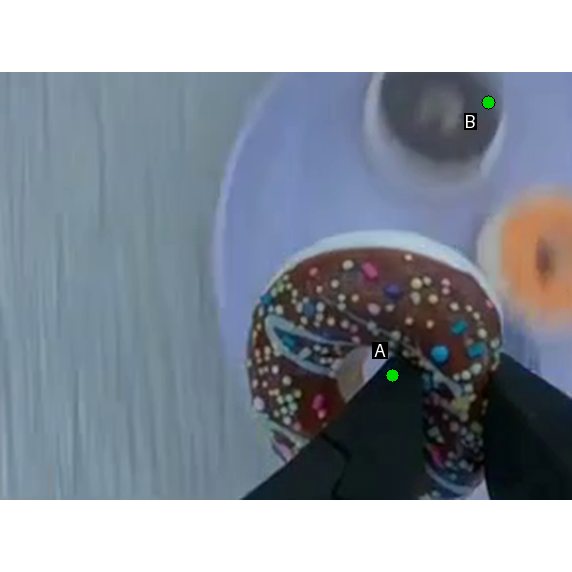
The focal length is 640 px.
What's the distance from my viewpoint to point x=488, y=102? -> approximately 212 mm
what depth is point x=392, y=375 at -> approximately 92 mm
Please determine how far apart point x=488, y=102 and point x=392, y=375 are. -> approximately 152 mm
